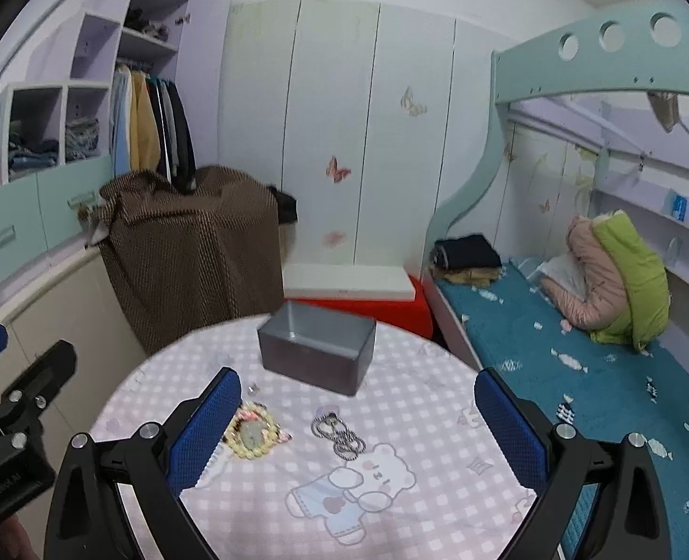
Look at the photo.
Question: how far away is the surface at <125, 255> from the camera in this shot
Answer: Around 738 mm.

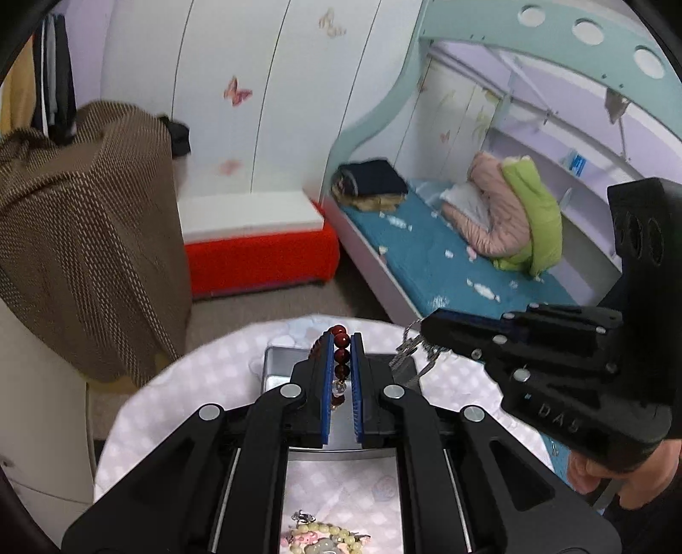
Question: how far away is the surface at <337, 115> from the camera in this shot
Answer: Around 1092 mm.

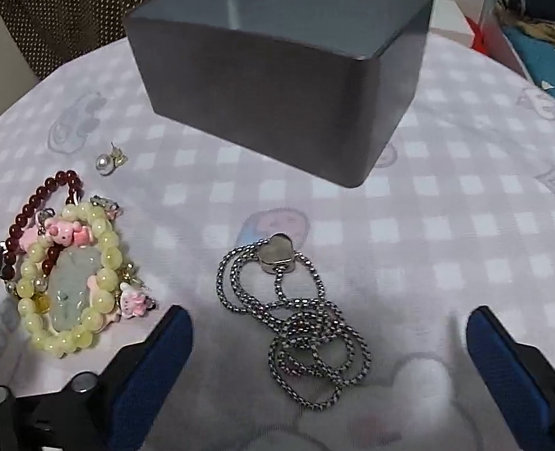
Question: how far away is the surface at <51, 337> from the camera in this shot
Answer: Around 129 mm.

